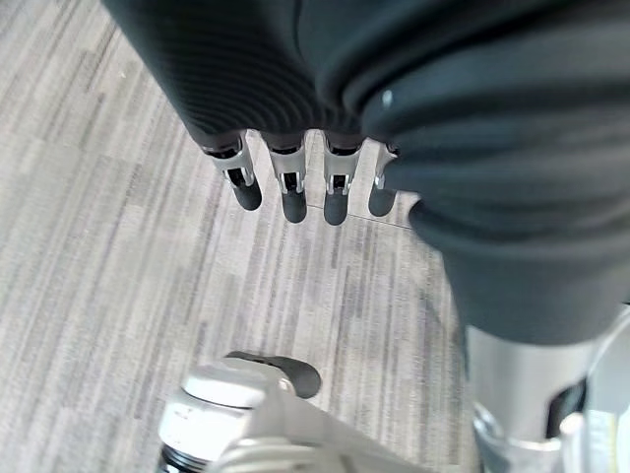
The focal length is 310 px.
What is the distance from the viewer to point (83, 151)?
633mm

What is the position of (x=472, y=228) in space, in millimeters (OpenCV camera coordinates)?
(30, -5, 61)

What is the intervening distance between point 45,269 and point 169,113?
39.4 centimetres

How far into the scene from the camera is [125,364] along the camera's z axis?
0.560 metres

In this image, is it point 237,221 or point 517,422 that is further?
point 237,221

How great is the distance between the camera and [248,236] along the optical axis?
638mm

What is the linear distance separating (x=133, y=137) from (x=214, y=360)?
1.614 feet

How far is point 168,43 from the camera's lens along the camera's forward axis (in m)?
0.063

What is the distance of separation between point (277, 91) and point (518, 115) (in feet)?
0.178

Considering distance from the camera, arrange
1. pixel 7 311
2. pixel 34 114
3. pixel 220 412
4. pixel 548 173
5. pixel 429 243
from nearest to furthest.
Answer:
pixel 548 173 → pixel 429 243 → pixel 220 412 → pixel 7 311 → pixel 34 114

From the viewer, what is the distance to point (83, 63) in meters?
0.672

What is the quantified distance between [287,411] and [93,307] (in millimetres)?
503

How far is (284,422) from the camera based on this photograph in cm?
24.8

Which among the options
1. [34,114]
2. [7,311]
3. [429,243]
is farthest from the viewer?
[34,114]

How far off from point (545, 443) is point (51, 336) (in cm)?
72.8

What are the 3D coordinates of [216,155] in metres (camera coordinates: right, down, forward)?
(-0.046, -0.043, 0.135)

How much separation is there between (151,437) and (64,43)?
84.4 cm

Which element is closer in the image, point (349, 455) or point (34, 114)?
point (349, 455)

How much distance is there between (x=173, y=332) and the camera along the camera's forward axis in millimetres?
582

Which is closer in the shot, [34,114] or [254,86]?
[254,86]

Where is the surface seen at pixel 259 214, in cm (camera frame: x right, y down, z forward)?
(-13.2, -8.4, 65.1)

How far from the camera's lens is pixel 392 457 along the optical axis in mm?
225

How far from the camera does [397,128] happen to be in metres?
0.061
